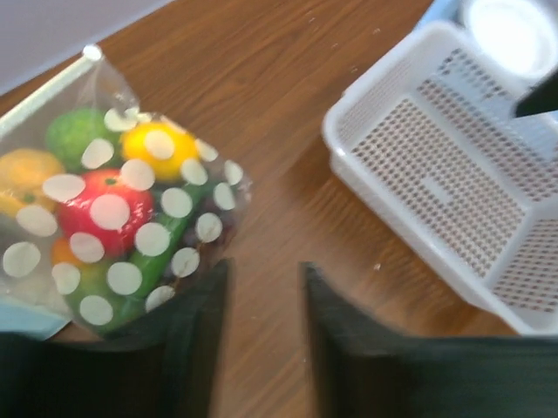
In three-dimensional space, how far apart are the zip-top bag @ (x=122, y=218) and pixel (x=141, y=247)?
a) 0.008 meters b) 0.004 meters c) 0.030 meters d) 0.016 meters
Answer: c)
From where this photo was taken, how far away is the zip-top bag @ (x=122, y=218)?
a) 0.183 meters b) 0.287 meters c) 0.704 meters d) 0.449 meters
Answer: b)
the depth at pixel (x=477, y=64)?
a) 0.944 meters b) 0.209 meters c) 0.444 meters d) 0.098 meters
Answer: c)
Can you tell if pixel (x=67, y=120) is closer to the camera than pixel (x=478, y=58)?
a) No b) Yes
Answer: b)
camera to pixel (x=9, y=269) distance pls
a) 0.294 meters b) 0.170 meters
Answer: a)
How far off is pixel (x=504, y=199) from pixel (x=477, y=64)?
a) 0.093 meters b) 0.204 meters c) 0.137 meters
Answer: b)
